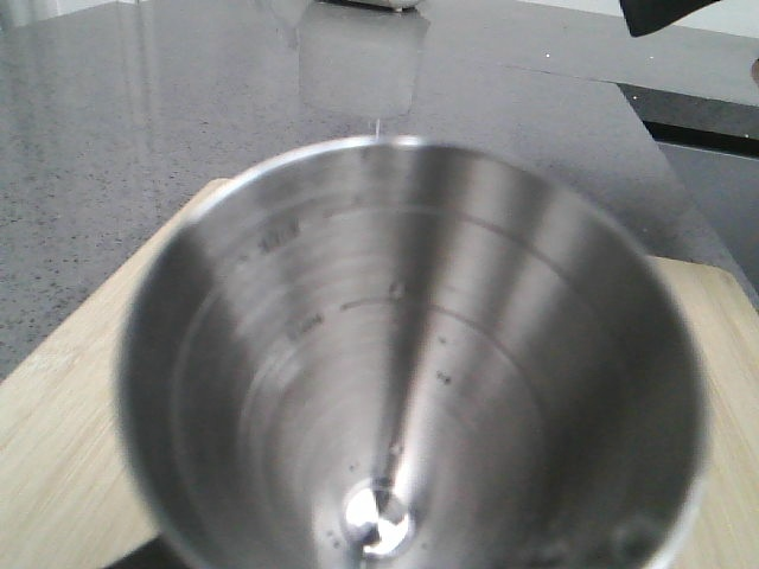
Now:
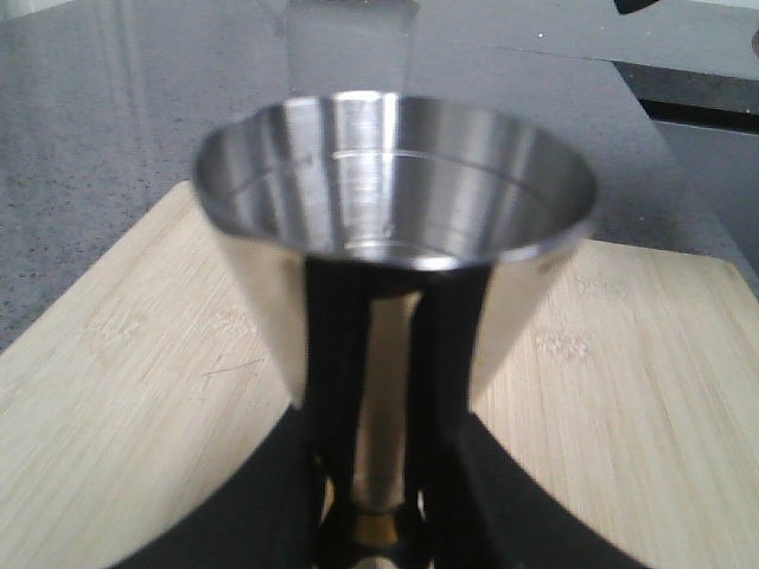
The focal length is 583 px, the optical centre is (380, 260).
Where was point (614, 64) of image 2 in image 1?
[619, 86]
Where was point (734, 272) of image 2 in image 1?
[732, 281]
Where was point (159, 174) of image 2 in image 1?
[186, 173]
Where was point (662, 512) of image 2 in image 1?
hidden
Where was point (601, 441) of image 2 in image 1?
hidden
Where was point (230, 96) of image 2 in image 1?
[251, 102]
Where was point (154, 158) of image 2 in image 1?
[181, 157]
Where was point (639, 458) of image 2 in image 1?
hidden
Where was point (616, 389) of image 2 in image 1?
hidden
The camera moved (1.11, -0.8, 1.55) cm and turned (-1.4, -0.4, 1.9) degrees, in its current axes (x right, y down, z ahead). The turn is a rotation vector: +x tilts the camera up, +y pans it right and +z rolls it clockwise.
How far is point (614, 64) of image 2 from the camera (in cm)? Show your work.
Match in image 1: (619, 86)
Lens distortion: small
With the camera's turn undone = (619, 86) rotated by (1.4, 0.4, -1.9) degrees = (619, 62)
Shift in x = 619 − 614 = 5 px, too small to triangulate
Depth by eye ≈ 68.3 cm
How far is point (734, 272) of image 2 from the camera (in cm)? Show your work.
Match in image 1: (732, 281)
Lens distortion: small
With the camera's turn undone = (732, 281) rotated by (1.4, 0.4, -1.9) degrees = (738, 255)
Shift in y = 255 − 272 = -17 px
Pixels from centre = 255 − 260 = -5 px
Depth = (focal length × move down − pixels from centre × move ahead) / shift = (583 × (-0.8) − (-5) × 1.55) / (-17) = (-466.4 − (-7.75)) / (-17) = -458.65 / (-17) = 27.0 cm
